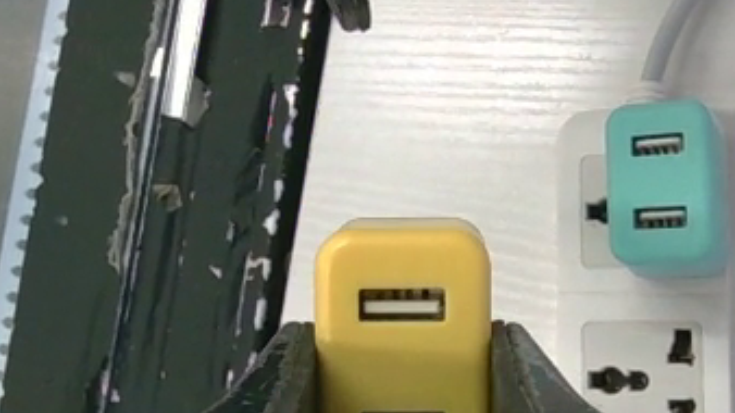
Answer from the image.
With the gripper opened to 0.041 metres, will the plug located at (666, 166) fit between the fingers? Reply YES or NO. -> YES
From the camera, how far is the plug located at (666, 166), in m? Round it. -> 0.23 metres
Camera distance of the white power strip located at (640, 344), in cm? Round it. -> 27 centimetres
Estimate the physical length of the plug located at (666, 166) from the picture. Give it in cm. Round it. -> 4 centimetres
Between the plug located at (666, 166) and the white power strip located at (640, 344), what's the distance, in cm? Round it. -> 6 centimetres
